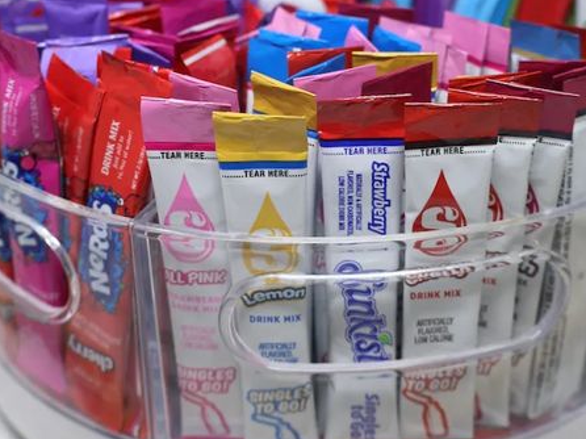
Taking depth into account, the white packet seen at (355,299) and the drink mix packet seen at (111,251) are 8.5 cm apart.
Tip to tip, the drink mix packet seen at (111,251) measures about 12.2 cm.
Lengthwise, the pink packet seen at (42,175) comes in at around 12.4 cm.
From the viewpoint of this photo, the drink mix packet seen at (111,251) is 58.0 cm away.
